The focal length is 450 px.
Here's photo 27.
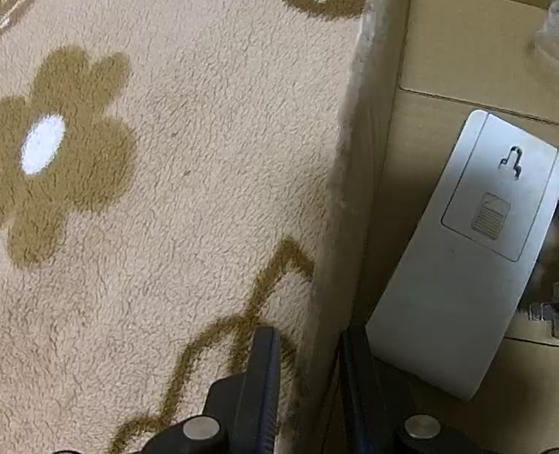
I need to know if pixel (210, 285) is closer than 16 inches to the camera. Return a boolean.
True

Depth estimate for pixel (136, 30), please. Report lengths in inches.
9

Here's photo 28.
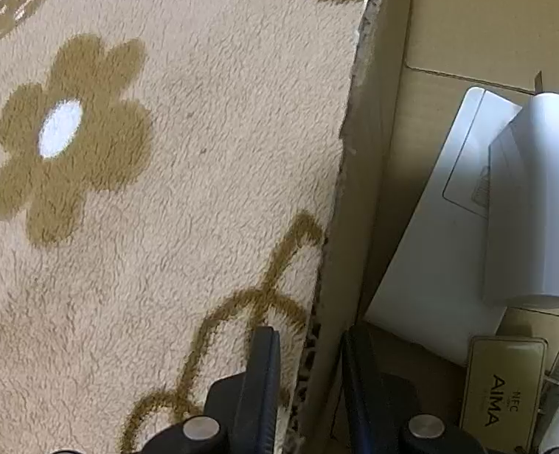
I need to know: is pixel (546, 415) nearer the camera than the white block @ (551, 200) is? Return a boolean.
False

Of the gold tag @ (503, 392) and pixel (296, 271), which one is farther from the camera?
pixel (296, 271)

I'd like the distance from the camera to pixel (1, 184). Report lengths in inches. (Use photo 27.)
9

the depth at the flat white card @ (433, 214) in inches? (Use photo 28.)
6

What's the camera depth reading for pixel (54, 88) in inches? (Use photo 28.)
9

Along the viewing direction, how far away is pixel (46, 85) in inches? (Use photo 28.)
9

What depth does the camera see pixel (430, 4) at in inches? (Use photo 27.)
8

